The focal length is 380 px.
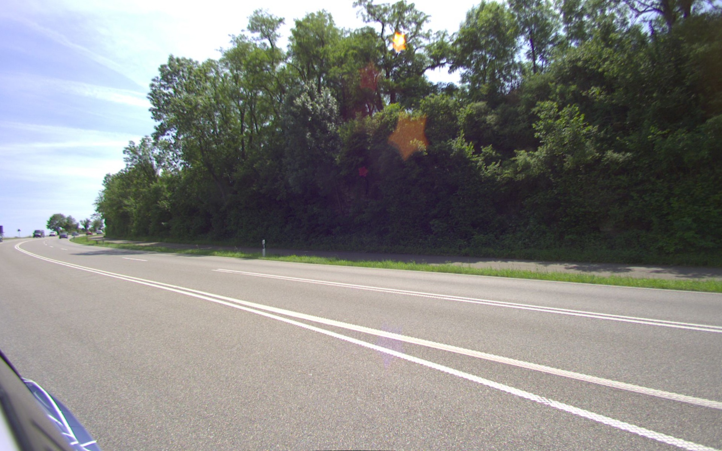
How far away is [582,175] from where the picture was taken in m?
18.7

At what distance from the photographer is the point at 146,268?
16496mm

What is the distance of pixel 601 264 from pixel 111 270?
67.2 feet

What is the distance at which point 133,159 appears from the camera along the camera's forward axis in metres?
56.5

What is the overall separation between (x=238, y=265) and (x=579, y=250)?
1558cm

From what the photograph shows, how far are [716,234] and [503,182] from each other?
8.55 m

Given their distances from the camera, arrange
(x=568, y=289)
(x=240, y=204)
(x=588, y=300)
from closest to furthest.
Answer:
1. (x=588, y=300)
2. (x=568, y=289)
3. (x=240, y=204)

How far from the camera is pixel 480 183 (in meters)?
20.2

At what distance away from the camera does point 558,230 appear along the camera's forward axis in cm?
1783

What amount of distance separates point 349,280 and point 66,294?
7402 millimetres

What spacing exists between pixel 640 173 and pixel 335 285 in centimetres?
1424

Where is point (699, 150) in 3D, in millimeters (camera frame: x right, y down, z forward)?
(13297, -2773, 14502)

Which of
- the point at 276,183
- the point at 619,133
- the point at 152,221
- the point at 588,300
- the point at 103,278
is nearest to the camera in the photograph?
the point at 588,300

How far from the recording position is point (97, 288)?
34.0ft

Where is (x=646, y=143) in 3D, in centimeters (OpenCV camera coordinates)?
(1334, -362, 1721)

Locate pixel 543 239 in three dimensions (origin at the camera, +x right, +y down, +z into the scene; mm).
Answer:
(9020, 712, 17947)

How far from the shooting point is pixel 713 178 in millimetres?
14232

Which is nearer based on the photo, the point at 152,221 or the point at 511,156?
the point at 511,156

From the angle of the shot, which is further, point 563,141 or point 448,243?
point 448,243

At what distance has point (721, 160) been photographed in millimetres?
16275

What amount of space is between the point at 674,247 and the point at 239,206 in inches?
1341

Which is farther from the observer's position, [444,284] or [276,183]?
[276,183]

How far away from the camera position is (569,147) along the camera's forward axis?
771 inches
